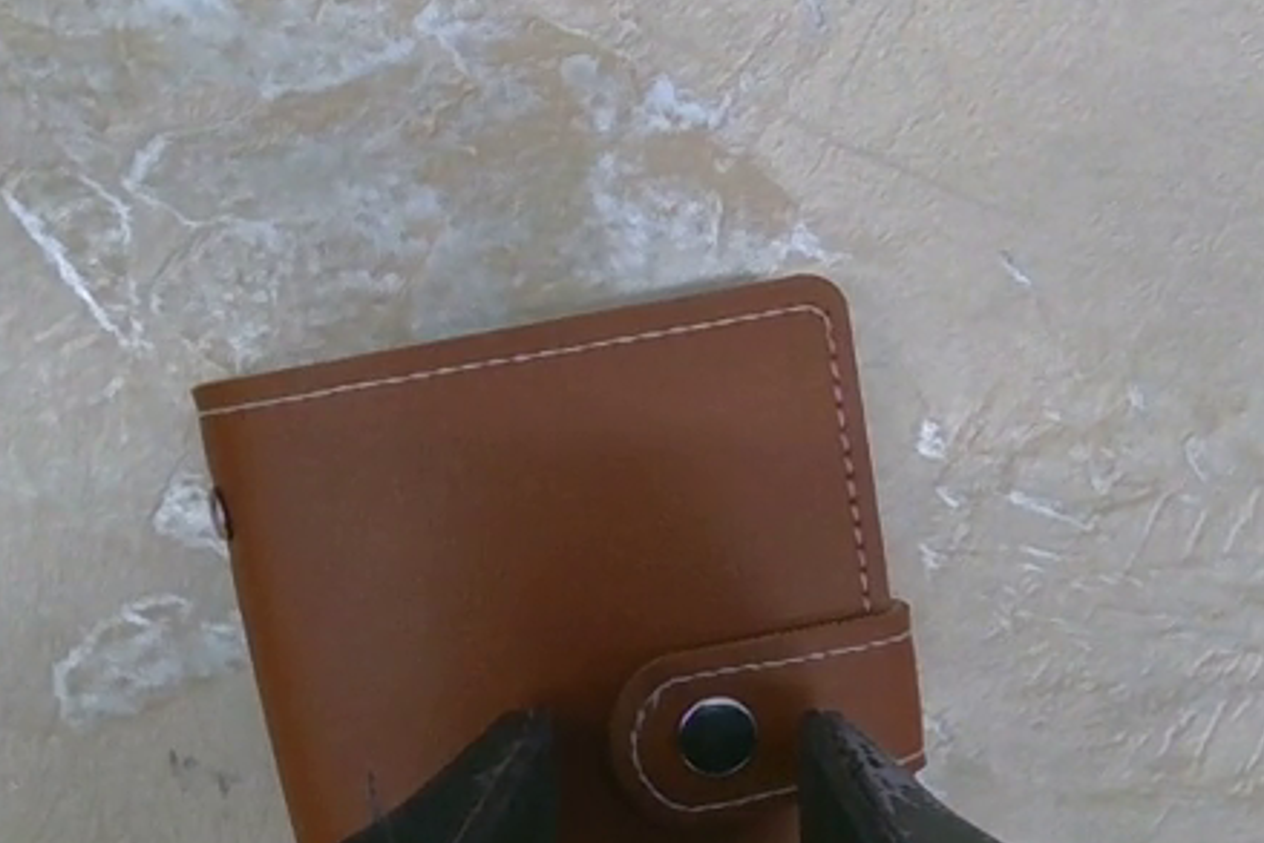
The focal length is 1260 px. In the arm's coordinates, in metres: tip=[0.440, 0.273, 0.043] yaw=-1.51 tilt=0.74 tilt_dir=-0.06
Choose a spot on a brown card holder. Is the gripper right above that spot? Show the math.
Brown card holder: pixel (548, 510)
Spot straight below the gripper: (678, 750)
Offset right in the image ≈ -0.014 m
Offset up in the image ≈ 0.028 m
Image right, in the arm's axes = (cos(yaw), sin(yaw)) = (cos(-1.51), sin(-1.51)) = (0.061, -0.998)
Image up, in the arm's axes = (-sin(yaw), cos(yaw)) = (0.998, 0.061)
Move = offset right × image right + offset up × image up = -0.014 × (0.061, -0.998) + 0.028 × (0.998, 0.061) = (0.027, 0.016) m
Target = tip + move = (0.440, 0.273) + (0.027, 0.016) = (0.467, 0.289) m
Length of the move = √(0.027² + 0.016²) = 0.031 m
Lined up (within 0.02 m)? 0.031 ≥ 0.02, so no
